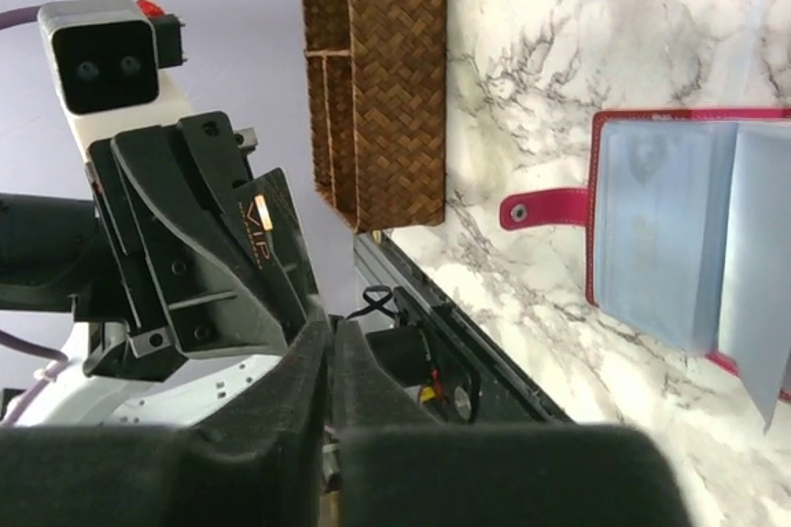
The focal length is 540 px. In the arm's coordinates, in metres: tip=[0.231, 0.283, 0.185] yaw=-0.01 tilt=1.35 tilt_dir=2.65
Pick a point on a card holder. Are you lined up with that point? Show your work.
Card holder: at (683, 213)
Going straight down, the gripper lands at: (767, 269)
Error right in the image: about -0.042 m
Error up in the image: about 0.007 m
Image right, in the arm's axes = (cos(yaw), sin(yaw)) = (cos(-0.01), sin(-0.01)) = (1.000, -0.010)
Image up, in the arm's axes = (-sin(yaw), cos(yaw)) = (0.010, 1.000)
Move = error right * image right + error up * image up = -0.042 * (1.000, -0.010) + 0.007 * (0.010, 1.000) = (-0.042, 0.007) m
Goal = tip + move = (0.231, 0.283) + (-0.042, 0.007) = (0.189, 0.290) m
Length of the move = sqrt((-0.042)^2 + 0.007^2) = 0.043 m
Lined up (within 0.02 m)? 0.043 >= 0.02, so no
